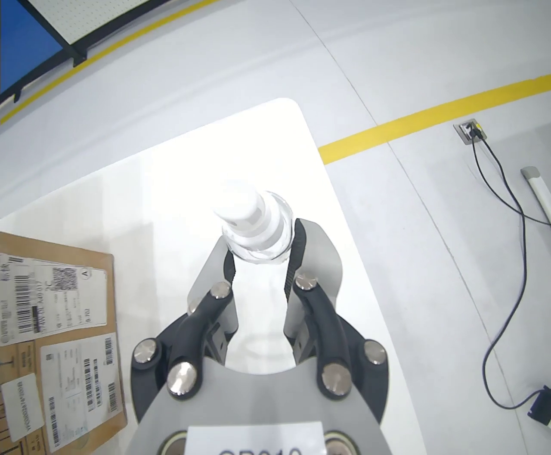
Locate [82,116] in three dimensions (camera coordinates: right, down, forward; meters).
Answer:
(-1.291, -0.758, 1.360)

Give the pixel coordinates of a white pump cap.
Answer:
[257, 230]

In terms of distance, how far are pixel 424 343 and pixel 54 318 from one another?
964mm

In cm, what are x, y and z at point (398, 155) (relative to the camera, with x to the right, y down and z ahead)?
(56.8, -30.7, 88.4)

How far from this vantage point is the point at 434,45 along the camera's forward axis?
107.6 centimetres

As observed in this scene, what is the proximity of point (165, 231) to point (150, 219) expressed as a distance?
0.033m

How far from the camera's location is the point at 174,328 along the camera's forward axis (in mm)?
80

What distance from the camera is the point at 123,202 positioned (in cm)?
32.4

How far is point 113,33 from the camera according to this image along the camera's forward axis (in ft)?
5.116

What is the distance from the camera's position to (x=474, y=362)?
651 mm

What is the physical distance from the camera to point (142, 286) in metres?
0.288

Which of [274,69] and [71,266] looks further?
[274,69]

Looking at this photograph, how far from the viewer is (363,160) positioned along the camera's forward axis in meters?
0.902

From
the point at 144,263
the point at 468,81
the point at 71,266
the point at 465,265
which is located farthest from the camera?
the point at 468,81

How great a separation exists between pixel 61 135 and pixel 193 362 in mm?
2027

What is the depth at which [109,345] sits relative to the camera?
25.5 cm

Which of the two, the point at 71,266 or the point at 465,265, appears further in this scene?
the point at 465,265

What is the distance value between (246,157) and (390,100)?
1114 millimetres
